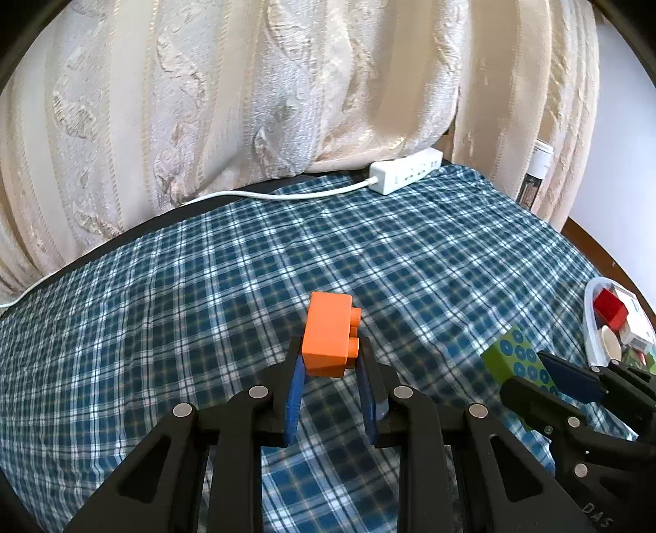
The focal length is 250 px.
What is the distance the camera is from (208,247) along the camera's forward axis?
275 mm

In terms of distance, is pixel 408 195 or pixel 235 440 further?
pixel 408 195

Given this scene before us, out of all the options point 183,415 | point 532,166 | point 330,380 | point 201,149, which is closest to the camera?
point 183,415

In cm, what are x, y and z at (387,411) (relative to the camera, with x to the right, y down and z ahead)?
(1.9, 4.4, 7.3)

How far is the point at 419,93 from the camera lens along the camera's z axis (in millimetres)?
274

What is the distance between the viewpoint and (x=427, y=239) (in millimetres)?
278

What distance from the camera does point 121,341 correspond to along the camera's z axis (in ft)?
0.597

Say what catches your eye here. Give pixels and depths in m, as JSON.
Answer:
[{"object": "plaid-covered desk", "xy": [410, 254], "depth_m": 0.260}]

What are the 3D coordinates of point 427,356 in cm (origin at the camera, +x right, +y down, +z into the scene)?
(7.5, 6.0, 17.7)

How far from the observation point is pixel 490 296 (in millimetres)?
214

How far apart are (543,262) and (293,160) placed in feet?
1.247

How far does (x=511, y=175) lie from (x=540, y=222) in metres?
0.204

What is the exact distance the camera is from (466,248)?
0.264 m

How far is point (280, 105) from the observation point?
0.248m

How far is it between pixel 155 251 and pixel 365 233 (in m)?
0.273

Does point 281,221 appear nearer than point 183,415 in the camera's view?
No

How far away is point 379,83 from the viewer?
324mm

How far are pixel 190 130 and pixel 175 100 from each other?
2.05 inches
